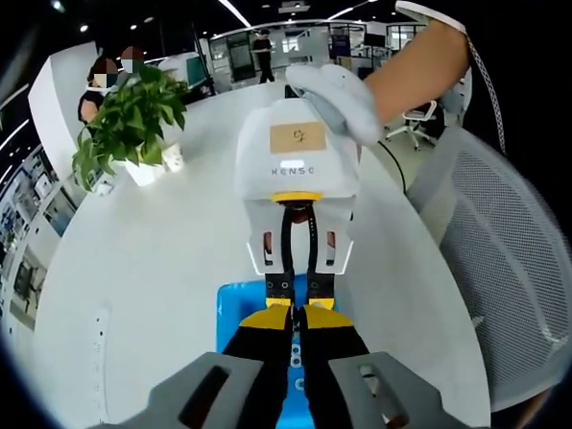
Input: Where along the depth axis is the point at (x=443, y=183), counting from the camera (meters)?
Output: Approx. 0.269 m.
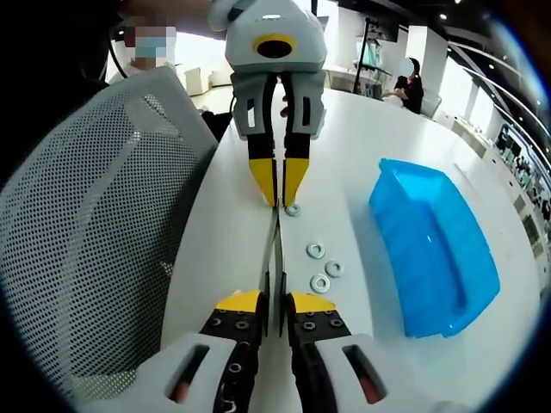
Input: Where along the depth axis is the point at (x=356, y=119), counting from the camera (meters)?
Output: Approx. 0.369 m.
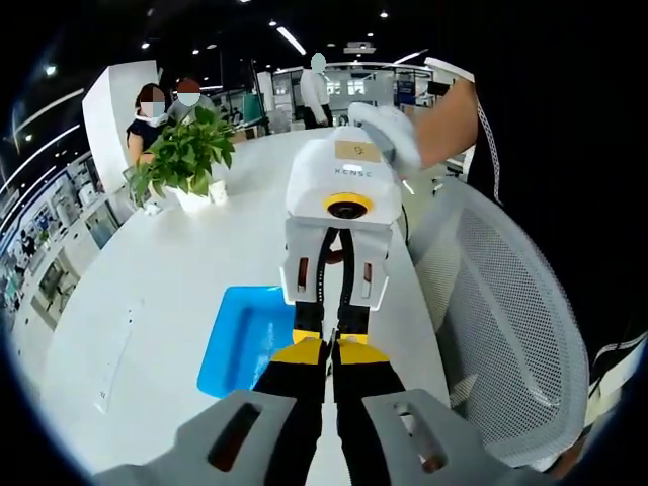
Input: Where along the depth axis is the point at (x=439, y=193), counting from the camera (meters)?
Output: Approx. 0.339 m.
